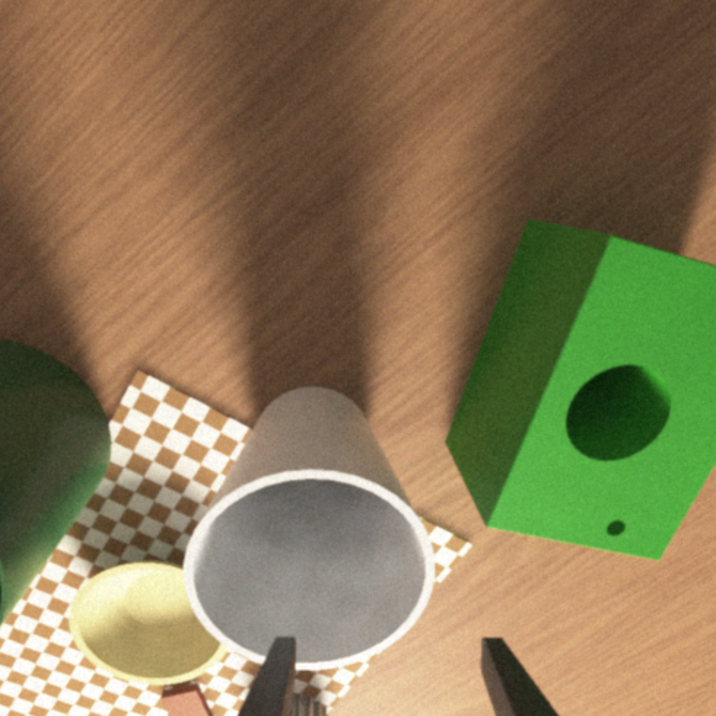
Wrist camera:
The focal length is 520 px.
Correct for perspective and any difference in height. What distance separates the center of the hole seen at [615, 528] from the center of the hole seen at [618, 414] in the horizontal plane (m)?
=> 0.052 meters
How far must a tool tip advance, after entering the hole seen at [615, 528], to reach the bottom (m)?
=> 0.004 meters
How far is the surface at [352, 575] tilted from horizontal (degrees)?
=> 82 degrees
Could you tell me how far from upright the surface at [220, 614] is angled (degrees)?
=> 8 degrees
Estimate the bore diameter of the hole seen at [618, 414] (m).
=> 0.039 meters
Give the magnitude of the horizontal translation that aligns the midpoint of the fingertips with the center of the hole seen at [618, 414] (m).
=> 0.101 meters
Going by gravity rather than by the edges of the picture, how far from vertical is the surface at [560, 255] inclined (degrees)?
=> 0 degrees
